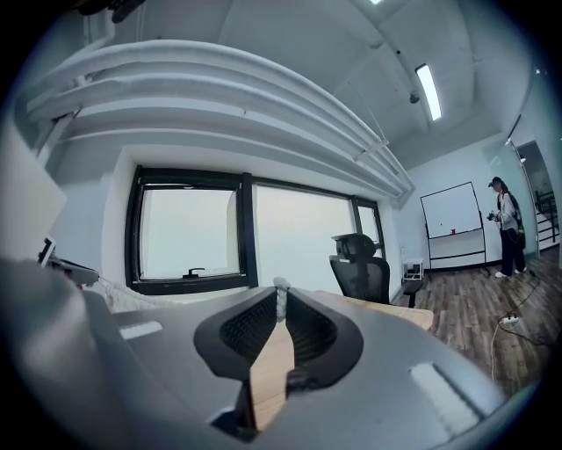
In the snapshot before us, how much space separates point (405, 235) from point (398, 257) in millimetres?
813

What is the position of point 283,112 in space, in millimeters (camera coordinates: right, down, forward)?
(0, -743, 738)

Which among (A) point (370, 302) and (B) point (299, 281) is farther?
(B) point (299, 281)

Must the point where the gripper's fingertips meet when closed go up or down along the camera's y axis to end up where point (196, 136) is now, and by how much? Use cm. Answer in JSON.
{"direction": "up", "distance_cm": 64.6}

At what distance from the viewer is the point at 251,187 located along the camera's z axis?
110.9 cm

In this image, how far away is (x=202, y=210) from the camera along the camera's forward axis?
0.960 metres

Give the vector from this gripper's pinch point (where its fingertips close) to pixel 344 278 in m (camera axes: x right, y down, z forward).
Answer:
(0.463, 0.353, 0.783)

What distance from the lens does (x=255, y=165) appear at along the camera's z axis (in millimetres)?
1021

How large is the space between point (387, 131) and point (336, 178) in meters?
2.349

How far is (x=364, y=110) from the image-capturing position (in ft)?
5.483

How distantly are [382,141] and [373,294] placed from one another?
134.5 cm

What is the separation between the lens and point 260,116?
0.750 m

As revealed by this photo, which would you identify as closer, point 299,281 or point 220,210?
point 220,210

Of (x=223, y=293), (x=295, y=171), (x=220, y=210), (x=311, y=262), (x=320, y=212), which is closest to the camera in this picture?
(x=223, y=293)

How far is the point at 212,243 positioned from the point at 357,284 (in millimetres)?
1104

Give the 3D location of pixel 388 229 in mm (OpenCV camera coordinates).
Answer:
(2038, 124, 2165)

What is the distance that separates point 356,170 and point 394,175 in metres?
0.844

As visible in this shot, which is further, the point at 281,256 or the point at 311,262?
the point at 311,262

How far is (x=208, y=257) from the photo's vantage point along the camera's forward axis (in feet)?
3.044

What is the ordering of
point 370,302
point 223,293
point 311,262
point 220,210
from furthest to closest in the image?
point 311,262, point 220,210, point 223,293, point 370,302

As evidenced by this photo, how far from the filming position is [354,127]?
2.899ft

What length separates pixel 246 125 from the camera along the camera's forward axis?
33.64 inches

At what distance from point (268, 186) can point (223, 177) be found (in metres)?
0.436

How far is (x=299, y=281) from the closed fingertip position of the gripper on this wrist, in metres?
1.246

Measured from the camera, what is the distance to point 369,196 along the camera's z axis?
202.3 cm

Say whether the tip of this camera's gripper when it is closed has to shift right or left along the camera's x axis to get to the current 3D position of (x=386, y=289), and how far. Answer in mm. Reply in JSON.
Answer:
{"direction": "right", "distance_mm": 593}

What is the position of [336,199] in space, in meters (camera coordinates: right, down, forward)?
(0.770, -0.338, 1.811)
